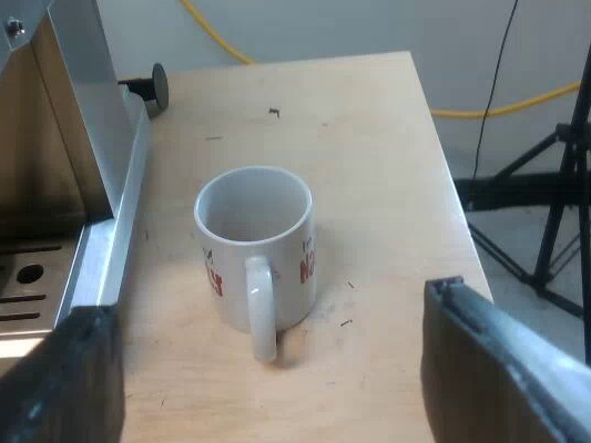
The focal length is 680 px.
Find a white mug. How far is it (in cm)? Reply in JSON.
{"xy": [256, 244], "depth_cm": 43.0}
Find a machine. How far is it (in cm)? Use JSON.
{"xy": [13, 79], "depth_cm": 45.2}
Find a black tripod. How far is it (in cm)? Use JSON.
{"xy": [568, 189], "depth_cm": 127.3}
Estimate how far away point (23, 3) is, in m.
0.396
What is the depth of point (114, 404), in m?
0.114
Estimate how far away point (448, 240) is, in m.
0.547
